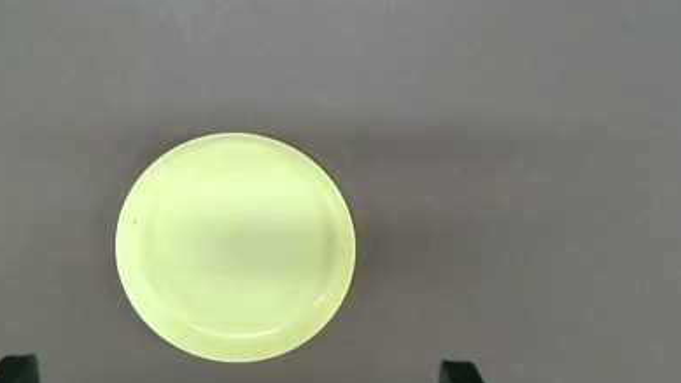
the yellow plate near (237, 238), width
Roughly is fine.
roughly 184 mm

